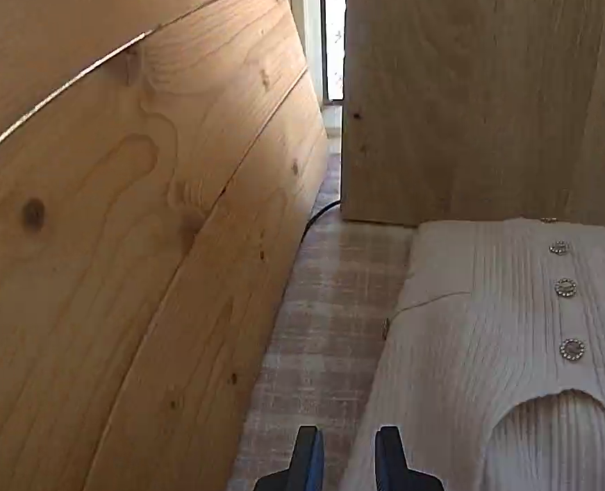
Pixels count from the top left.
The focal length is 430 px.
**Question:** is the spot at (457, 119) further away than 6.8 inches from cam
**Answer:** Yep.

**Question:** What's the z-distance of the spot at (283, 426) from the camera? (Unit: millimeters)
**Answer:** Around 207 millimeters.

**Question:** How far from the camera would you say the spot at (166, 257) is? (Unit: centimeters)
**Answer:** Around 16.7 centimeters.

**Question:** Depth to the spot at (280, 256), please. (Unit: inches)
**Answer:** Around 10.9 inches.

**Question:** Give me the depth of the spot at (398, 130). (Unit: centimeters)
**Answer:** Around 28.5 centimeters.

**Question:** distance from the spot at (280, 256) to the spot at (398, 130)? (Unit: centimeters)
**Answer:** Around 11.8 centimeters.

